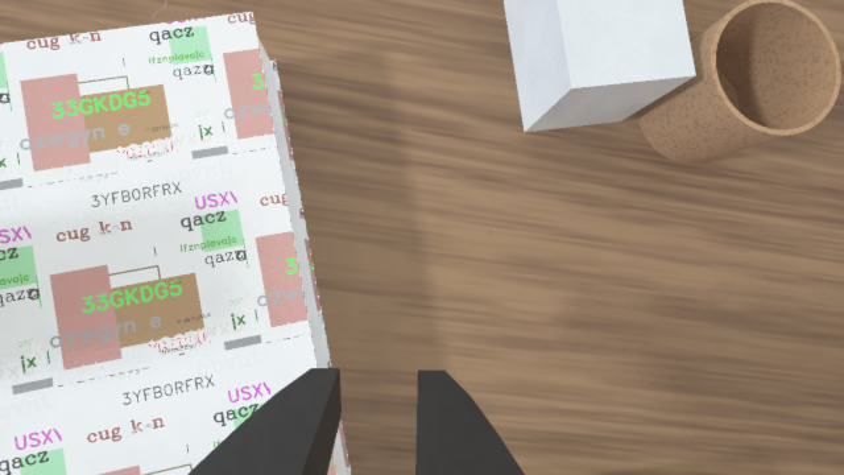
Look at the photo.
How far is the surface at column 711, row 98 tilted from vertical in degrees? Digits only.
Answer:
1
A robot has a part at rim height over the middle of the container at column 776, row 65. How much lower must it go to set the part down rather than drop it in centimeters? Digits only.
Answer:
4
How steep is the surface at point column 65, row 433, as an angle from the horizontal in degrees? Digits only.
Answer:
0
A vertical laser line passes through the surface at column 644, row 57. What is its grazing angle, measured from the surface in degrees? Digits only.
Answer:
90
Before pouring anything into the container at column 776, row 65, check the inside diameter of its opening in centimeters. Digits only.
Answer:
5
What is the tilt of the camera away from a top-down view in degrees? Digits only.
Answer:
7
